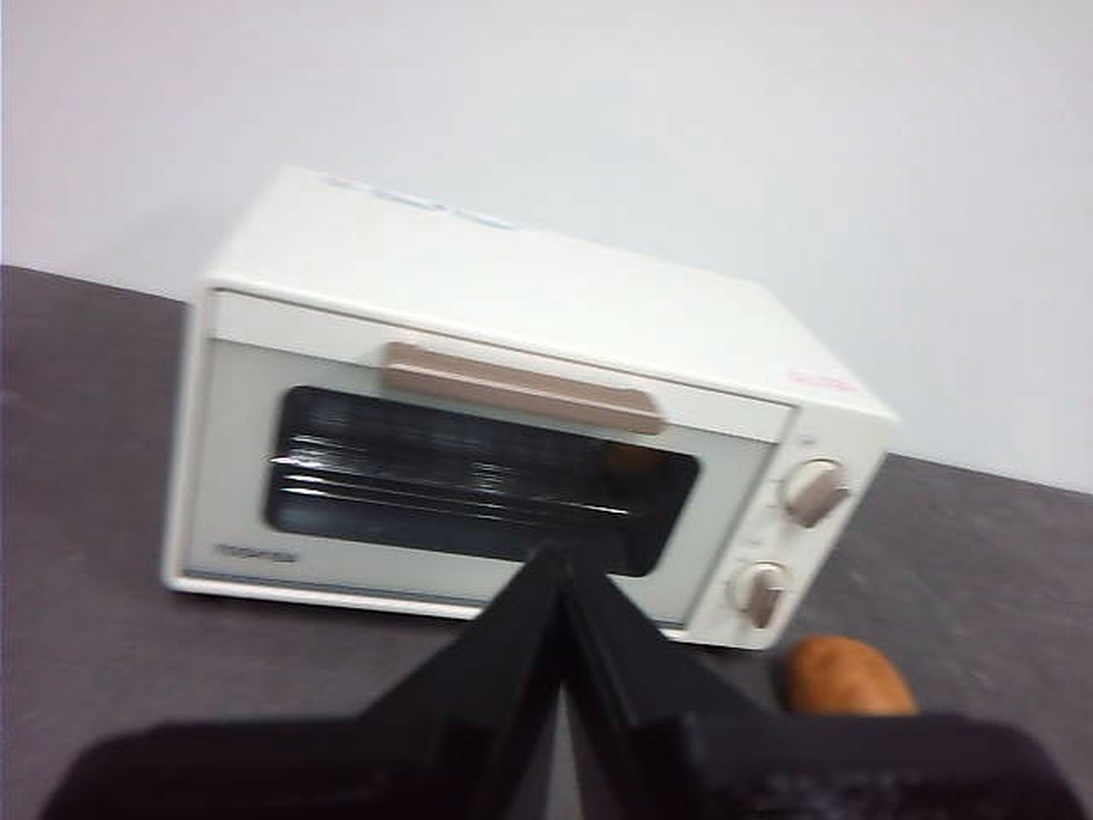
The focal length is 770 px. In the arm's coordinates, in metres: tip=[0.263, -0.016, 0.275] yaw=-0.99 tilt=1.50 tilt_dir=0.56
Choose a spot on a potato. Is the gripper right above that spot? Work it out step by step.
Potato: pixel (847, 677)
Going straight down, the gripper lands: below the image
Error right in the image ≈ 0.236 m
Error up in the image ≈ 0.250 m
Image right, in the arm's axes = (cos(yaw), sin(yaw)) = (cos(-0.99), sin(-0.99)) = (0.549, -0.836)
Image up, in the arm's axes = (-sin(yaw), cos(yaw)) = (0.836, 0.549)
Move = error right × image right + error up × image up = 0.236 × (0.549, -0.836) + 0.250 × (0.836, 0.549) = (0.339, -0.060) m
Goal = tip + move = (0.263, -0.016) + (0.339, -0.060) = (0.602, -0.076) m
Distance to move = √(0.339² + (-0.060)²) = 0.344 m
Lined up (within 0.02 m)? 0.344 ≥ 0.02, so no
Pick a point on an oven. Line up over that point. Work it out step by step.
Oven: pixel (513, 429)
Going straight down, the gripper lands: below the image
Error right in the image ≈ 0.004 m
Error up in the image ≈ 0.252 m
Image right, in the arm's axes = (cos(yaw), sin(yaw)) = (cos(-0.99), sin(-0.99)) = (0.549, -0.836)
Image up, in the arm's axes = (-sin(yaw), cos(yaw)) = (0.836, 0.549)
Move = error right × image right + error up × image up = 0.004 × (0.549, -0.836) + 0.252 × (0.836, 0.549) = (0.213, 0.135) m
Goal = tip + move = (0.263, -0.016) + (0.213, 0.135) = (0.476, 0.119) m
Distance to move = √(0.213² + 0.135²) = 0.252 m
Lined up before moving (within 0.02 m)? 0.252 ≥ 0.02, so no
